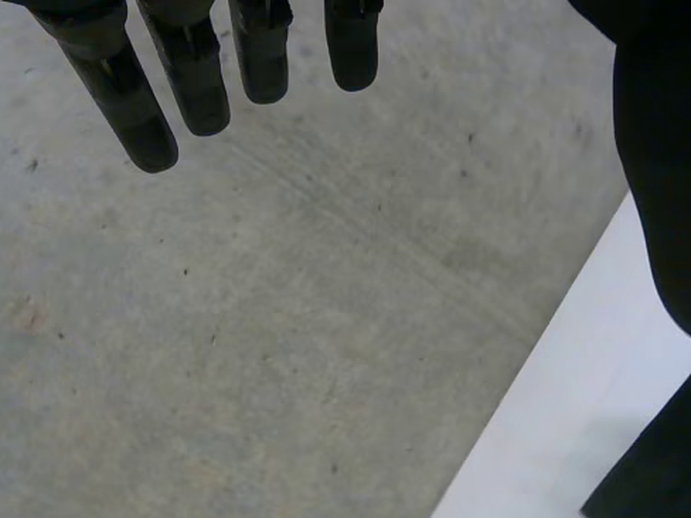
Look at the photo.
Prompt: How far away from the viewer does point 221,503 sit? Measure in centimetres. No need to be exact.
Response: 49 cm

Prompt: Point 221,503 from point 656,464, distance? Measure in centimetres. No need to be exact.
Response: 37 cm

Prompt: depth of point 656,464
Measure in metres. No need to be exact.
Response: 0.26 m

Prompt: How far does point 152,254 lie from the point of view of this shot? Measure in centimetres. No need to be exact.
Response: 52 cm

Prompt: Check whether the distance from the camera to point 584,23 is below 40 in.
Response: yes

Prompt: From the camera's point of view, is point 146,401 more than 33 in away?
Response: no

